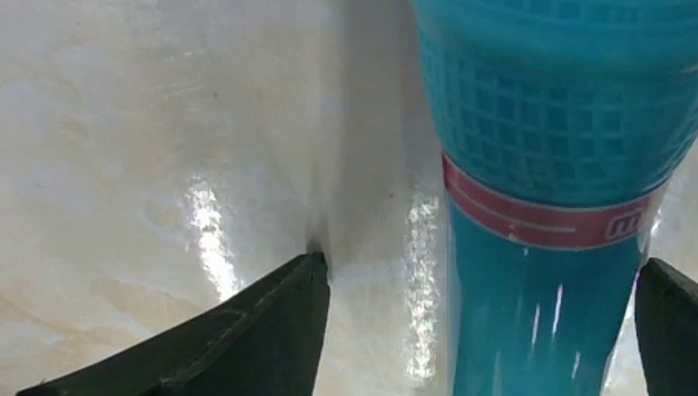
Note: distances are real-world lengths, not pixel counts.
Query: Measure how far the point at (544, 332) and the point at (541, 202) are from each other.
Result: ~3.0 cm
Query: The point at (159, 369) is how far from the camera?
Result: ~9.1 cm
Query: How far from the point at (500, 63) is the point at (324, 370)?
Result: ~12.0 cm
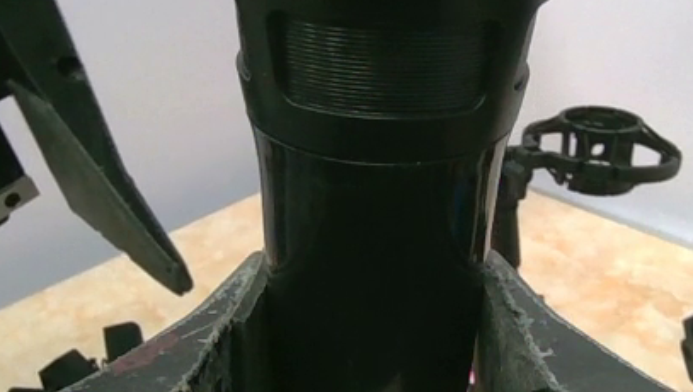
Query: Measure how far the point at (41, 224) and the point at (162, 259) are from each other.
Result: ~59.8 cm
Query: The point at (140, 355) is how far from the camera?
Result: ~9.6 cm
Query: How far from the point at (140, 355) is the point at (661, 368)?
Result: ~49.8 cm
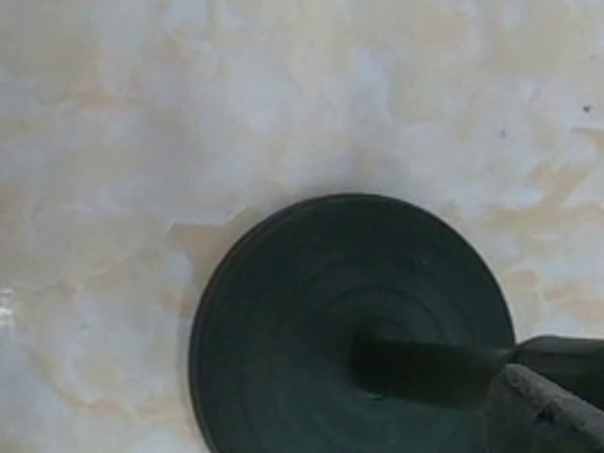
Query: Measure how far the point at (518, 310) and the point at (17, 133) are from each other.
Result: ~18.0 cm
Query: The point at (140, 326) is how far from the camera?
Result: ~30.6 cm
Query: How far from the point at (360, 78) is the point at (305, 30)?
Result: ~2.4 cm
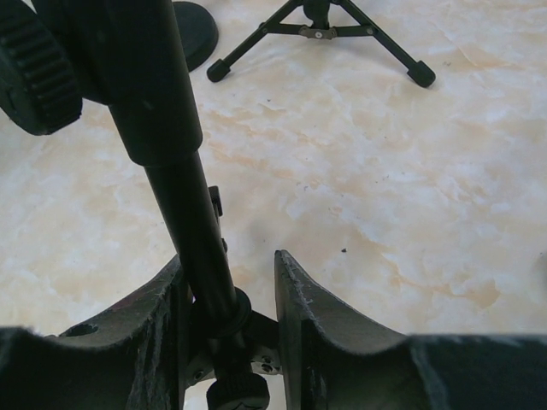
Query: Measure how far the point at (501, 200) and the point at (99, 161) are from each other.
Result: ~32.8 cm
Query: The point at (99, 161) is how far from the camera?
Result: ~33.0 cm
Query: How far from the point at (353, 49) is the point at (163, 287)?
Result: ~32.6 cm
